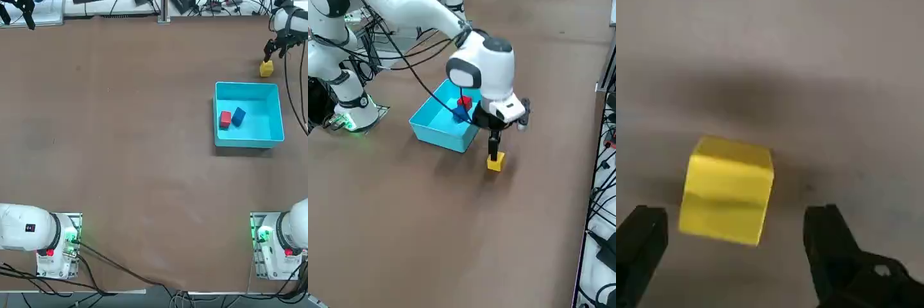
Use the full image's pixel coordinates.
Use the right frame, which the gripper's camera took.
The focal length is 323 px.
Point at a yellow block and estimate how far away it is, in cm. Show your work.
Location: (726, 190)
Edges: (684, 182), (769, 198)
Span in pixels = √((769 - 684)² + (198 - 182)²) = 86 px
Actual span ≈ 5.0 cm
Depth = focal length × actual span / span in pixels = 323 × 5.0 / 86 = 18.8 cm
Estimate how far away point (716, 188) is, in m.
0.18
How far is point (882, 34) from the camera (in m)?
0.22
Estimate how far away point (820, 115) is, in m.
0.23
